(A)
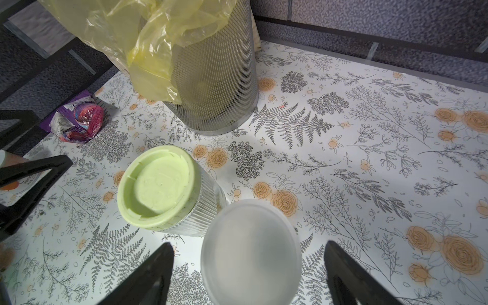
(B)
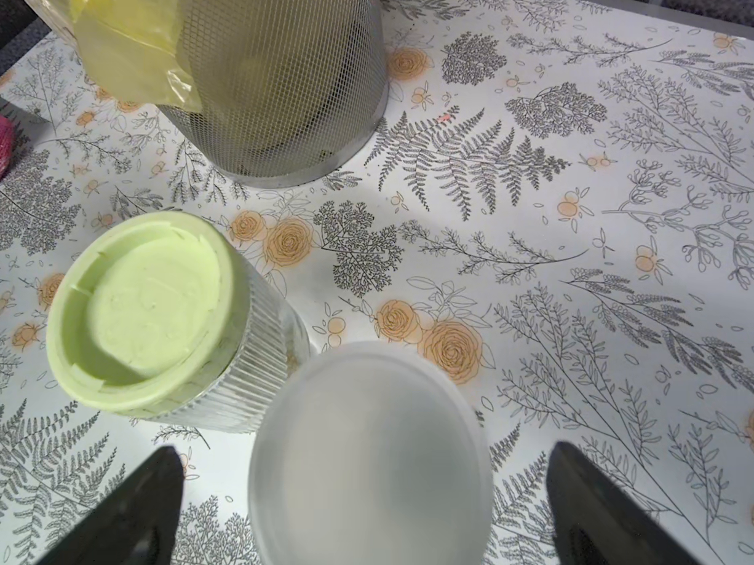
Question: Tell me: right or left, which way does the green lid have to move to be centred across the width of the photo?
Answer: Right

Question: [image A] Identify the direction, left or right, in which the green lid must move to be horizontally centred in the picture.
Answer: Right

